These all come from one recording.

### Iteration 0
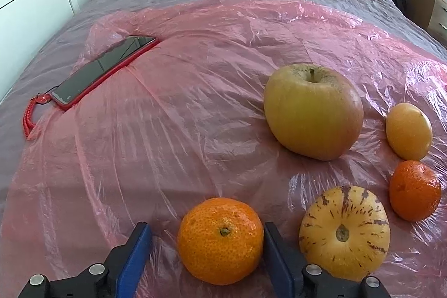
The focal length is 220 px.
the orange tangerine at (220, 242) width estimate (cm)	4.1
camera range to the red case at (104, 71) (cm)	23.0

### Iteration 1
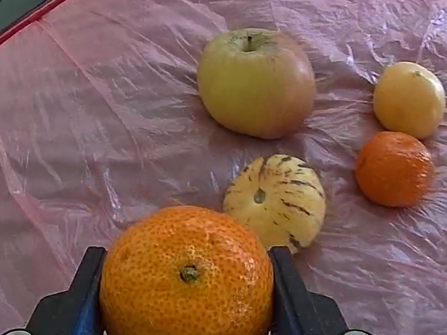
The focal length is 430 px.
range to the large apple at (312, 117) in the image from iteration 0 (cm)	11.2
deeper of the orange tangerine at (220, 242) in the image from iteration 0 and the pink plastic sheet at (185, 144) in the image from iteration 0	pink plastic sheet
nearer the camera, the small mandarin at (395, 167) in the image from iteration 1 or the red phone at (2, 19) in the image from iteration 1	small mandarin
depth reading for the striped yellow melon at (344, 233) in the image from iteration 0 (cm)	8.6
